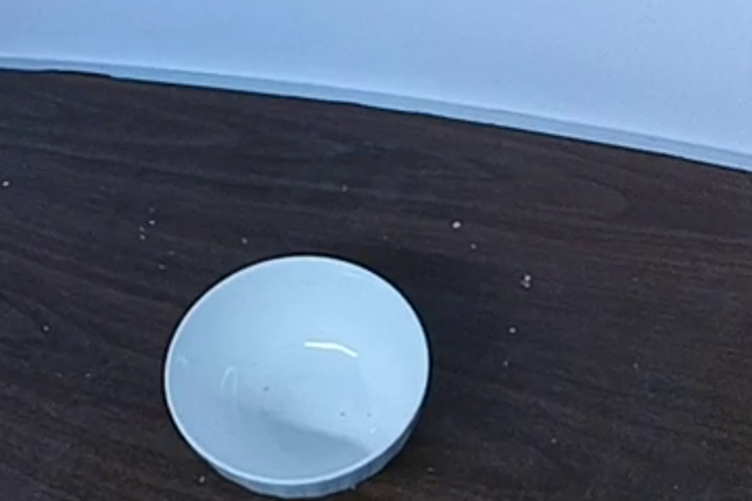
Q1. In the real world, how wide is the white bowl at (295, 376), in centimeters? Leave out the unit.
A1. 11.8

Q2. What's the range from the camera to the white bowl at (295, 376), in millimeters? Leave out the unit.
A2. 359

